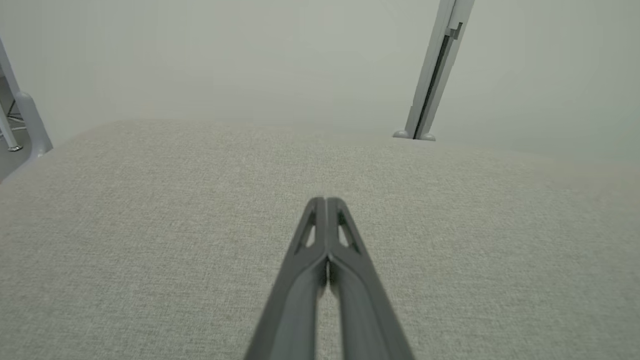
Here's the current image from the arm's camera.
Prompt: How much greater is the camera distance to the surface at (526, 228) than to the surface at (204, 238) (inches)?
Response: 1.6

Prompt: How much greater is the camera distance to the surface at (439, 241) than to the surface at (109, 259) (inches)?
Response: 1.5

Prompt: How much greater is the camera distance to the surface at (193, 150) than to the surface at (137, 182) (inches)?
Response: 2.5

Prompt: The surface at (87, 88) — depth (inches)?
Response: 30.8

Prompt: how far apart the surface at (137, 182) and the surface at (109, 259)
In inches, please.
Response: 4.0

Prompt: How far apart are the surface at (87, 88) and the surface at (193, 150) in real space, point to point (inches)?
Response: 24.7

